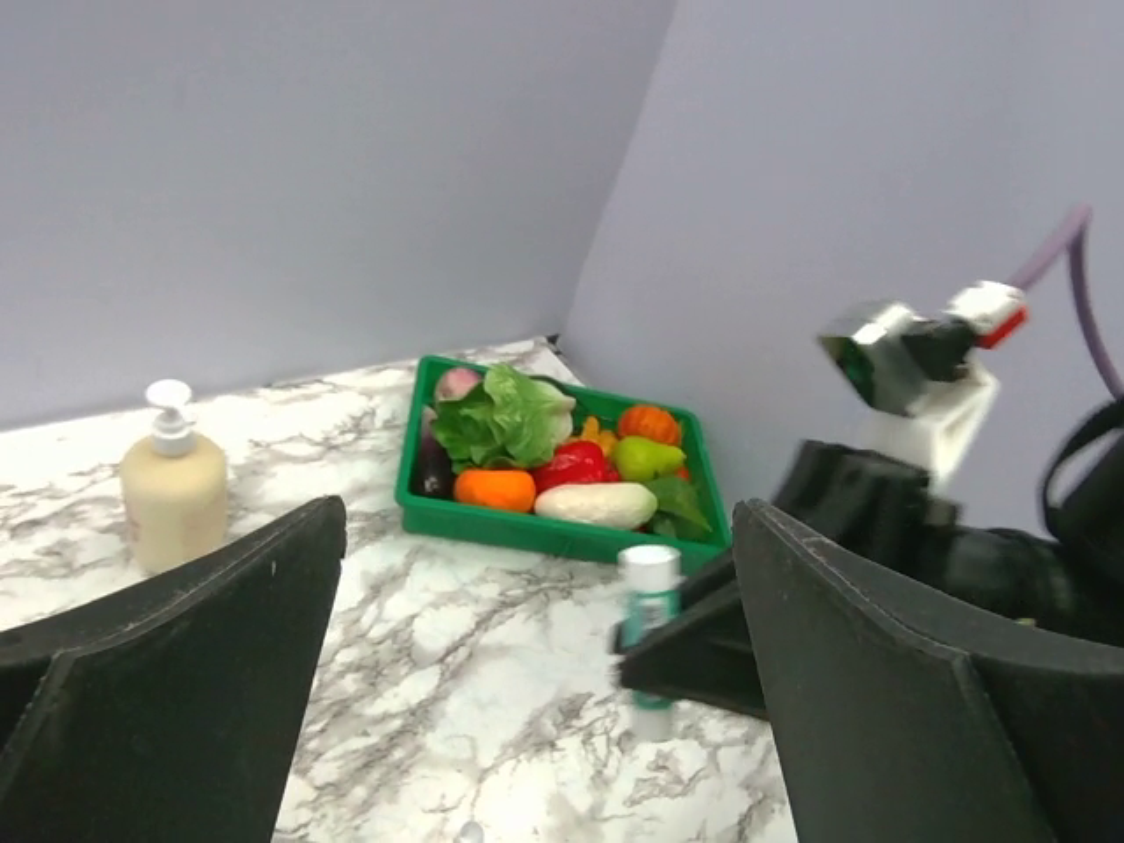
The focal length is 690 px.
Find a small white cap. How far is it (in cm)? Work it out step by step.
Position in the image: (172, 438)
Edge pixels: (167, 379), (172, 455)
Size in the image = √((172 − 167)² + (455 − 379)²) = 76 px
Physical size ≈ 6.1 cm
Distance from the camera = focal length × physical size / size in the image = 690 × 6.1 / 76 = 55.4 cm
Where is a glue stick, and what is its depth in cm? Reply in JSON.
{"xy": [650, 566], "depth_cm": 25.8}
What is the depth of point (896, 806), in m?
0.078
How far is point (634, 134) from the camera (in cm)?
90.8
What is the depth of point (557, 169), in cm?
87.2
